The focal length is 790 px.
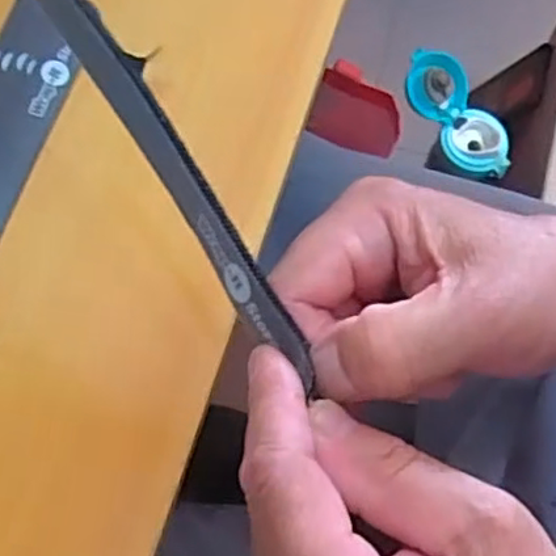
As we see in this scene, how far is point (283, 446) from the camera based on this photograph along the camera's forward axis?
206 mm

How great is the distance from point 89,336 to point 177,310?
4.2 cm

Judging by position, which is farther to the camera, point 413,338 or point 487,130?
point 487,130

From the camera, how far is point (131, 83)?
0.823ft

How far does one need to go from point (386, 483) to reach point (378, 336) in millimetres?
39

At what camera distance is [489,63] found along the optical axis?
110.4 cm

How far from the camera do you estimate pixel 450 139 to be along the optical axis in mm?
710

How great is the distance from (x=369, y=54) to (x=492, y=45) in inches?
6.64

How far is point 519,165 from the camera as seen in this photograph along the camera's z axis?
2.543ft

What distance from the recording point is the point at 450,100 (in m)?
0.703

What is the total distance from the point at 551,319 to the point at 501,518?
0.061 metres

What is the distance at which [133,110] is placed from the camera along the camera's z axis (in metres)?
0.255

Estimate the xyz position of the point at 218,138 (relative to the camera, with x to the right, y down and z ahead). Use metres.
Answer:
(-0.029, -0.068, 0.383)

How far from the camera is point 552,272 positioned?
233 mm

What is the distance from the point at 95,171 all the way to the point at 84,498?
15.1cm

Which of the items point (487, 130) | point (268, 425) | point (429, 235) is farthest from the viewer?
point (487, 130)

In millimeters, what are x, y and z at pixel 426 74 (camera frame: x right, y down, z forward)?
(131, -179, 694)

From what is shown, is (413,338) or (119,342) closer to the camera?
(413,338)

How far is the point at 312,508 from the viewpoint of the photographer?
19.6 cm

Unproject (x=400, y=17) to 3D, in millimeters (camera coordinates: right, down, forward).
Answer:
(166, -352, 1070)

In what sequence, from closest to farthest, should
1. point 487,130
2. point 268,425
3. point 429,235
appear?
point 268,425 < point 429,235 < point 487,130

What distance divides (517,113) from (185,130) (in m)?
0.500
